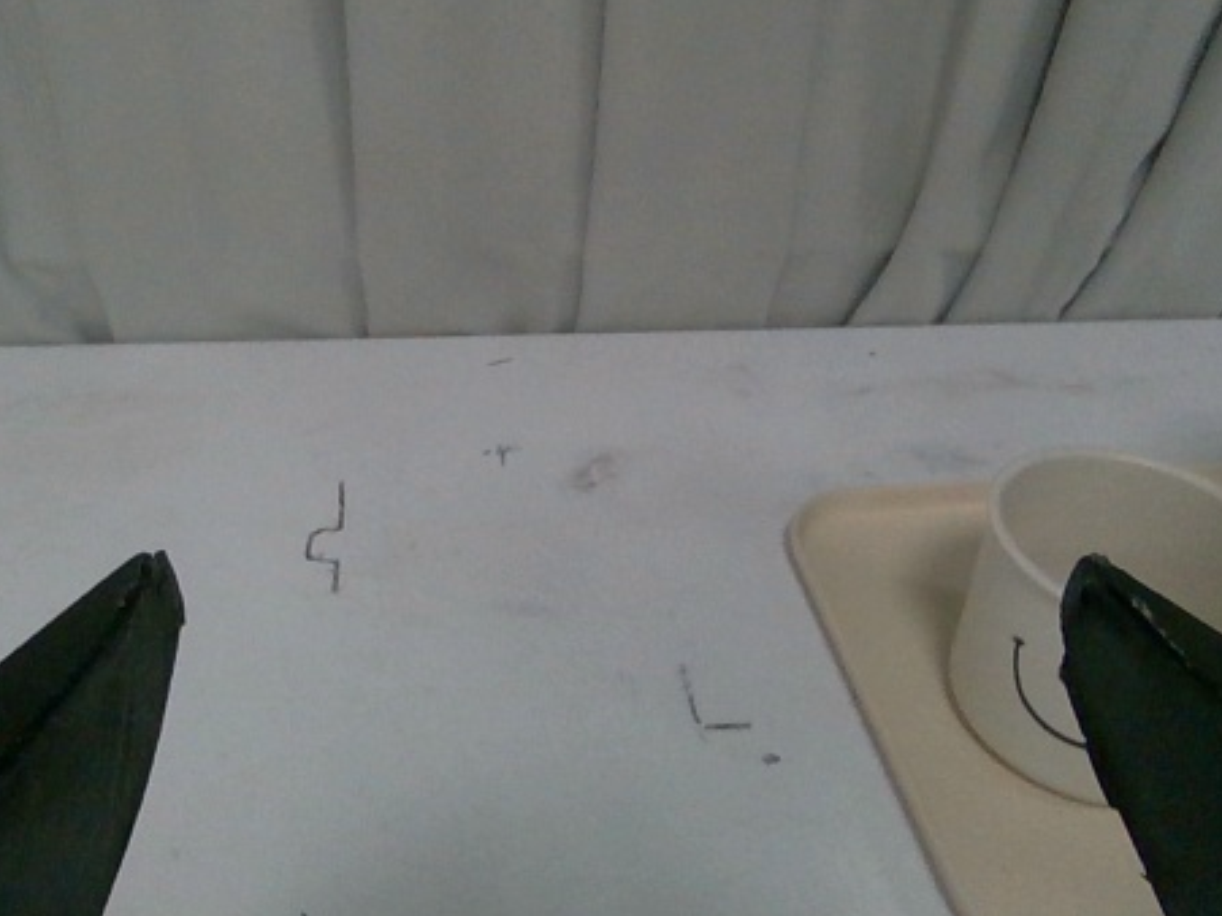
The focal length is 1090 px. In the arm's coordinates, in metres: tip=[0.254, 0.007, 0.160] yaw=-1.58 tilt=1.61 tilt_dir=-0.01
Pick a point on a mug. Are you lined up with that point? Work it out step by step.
Mug: pixel (1166, 524)
Spot straight below the gripper: below the image
Offset right in the image: about 0.229 m
Offset up in the image: about 0.223 m
Image right, in the arm's axes = (cos(yaw), sin(yaw)) = (cos(-1.58), sin(-1.58)) = (-0.009, -1.000)
Image up, in the arm's axes = (-sin(yaw), cos(yaw)) = (1.000, -0.009)
Move = offset right * image right + offset up * image up = 0.229 * (-0.009, -1.000) + 0.223 * (1.000, -0.009) = (0.221, -0.231) m
New position = tip + move = (0.254, 0.007) + (0.221, -0.231) = (0.475, -0.224) m
Distance to move = sqrt(0.221^2 + (-0.231)^2) = 0.320 m
Lined up (within 0.02 m)? 0.320 >= 0.02, so no
